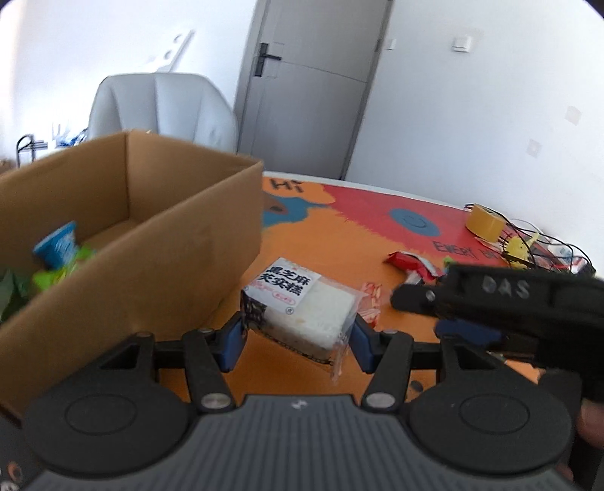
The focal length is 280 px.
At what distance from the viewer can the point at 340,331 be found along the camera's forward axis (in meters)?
0.12

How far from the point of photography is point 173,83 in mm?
697

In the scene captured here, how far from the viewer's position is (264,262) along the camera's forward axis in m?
0.27

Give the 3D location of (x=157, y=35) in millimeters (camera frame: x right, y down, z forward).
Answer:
(-870, -1340, 1186)

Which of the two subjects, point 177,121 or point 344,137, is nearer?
point 177,121

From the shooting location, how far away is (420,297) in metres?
0.14

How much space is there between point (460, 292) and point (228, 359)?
0.331 ft

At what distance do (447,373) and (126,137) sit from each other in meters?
0.29

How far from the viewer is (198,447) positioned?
0.04 metres

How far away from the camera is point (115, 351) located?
0.264 ft

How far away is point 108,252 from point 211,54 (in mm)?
1836

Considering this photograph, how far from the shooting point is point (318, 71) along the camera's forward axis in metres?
1.58

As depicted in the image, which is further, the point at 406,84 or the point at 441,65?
the point at 406,84

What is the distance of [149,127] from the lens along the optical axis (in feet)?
2.24

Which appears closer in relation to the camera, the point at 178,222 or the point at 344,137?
the point at 178,222

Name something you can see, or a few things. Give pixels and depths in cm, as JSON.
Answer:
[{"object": "cardboard box", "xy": [162, 242], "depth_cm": 11.3}, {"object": "white cake pack", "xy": [302, 306], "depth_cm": 13.4}, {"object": "grey chair", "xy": [162, 110], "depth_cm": 70.2}, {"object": "blue pack", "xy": [57, 246], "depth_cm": 16.0}]

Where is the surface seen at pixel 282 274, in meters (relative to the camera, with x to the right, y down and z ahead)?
(-0.008, 0.012, 0.151)

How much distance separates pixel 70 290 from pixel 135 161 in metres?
0.20
